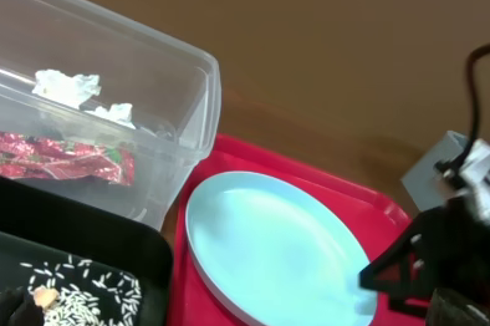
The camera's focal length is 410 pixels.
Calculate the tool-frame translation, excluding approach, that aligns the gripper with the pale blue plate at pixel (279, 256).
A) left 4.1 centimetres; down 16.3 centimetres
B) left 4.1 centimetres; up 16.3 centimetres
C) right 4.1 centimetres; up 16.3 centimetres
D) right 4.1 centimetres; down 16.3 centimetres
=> D) right 4.1 centimetres; down 16.3 centimetres
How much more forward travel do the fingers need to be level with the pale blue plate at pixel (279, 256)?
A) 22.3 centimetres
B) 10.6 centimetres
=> A) 22.3 centimetres
